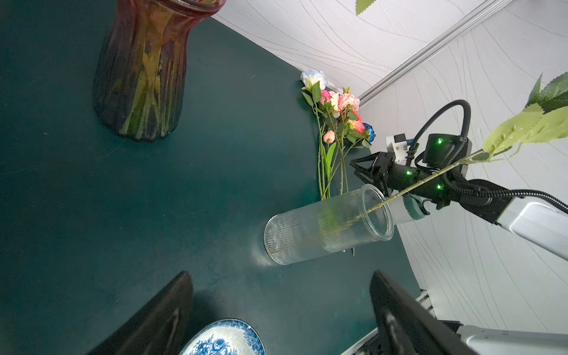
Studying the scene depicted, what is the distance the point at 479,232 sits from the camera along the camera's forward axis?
583mm

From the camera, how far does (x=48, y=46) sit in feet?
0.872

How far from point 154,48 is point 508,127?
36.8cm

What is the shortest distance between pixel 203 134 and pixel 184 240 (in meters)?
0.174

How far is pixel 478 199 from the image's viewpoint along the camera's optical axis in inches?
12.94

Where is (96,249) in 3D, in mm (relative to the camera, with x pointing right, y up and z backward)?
(-210, -84, -225)

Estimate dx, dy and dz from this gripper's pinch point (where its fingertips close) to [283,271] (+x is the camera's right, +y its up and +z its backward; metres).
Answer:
(0.005, -0.120, -0.267)

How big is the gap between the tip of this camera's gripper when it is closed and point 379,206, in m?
0.218

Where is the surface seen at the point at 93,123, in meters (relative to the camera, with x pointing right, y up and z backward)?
(-0.253, 0.061, -0.266)

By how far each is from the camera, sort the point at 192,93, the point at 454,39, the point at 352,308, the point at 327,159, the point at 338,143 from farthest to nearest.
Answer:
1. the point at 454,39
2. the point at 338,143
3. the point at 327,159
4. the point at 352,308
5. the point at 192,93

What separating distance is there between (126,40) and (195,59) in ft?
0.781

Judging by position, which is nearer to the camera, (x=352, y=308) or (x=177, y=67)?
(x=177, y=67)

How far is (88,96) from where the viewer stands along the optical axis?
0.273 metres

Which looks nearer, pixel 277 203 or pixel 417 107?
pixel 277 203

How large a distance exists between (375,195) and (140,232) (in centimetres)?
31.3

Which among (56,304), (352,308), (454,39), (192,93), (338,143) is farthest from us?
(454,39)

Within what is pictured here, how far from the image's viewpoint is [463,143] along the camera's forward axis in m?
0.359

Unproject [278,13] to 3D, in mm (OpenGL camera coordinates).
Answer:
(-6, 386, -517)

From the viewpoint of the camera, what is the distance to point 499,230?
0.553m

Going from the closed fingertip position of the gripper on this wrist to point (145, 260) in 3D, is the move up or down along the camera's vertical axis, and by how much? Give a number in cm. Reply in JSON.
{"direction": "down", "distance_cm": 5.4}

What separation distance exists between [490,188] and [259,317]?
425mm

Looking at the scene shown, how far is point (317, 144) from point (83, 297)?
52.3cm

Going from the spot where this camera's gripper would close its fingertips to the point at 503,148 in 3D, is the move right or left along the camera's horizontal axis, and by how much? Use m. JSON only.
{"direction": "right", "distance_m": 0.239}

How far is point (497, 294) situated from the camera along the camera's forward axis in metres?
0.544

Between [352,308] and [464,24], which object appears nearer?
[352,308]

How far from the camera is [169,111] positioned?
0.899 feet

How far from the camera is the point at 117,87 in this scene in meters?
0.230
